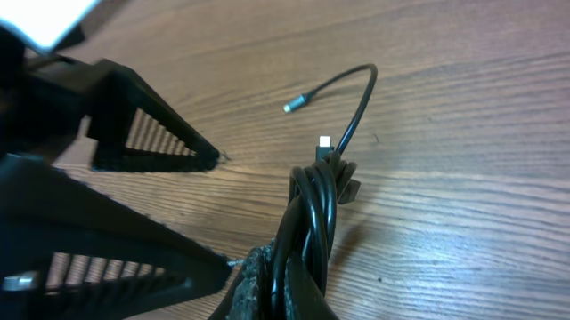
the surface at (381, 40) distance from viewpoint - 33.7 cm
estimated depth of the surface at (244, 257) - 27.8 cm
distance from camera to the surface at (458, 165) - 23.9 cm
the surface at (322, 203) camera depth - 10.8 cm
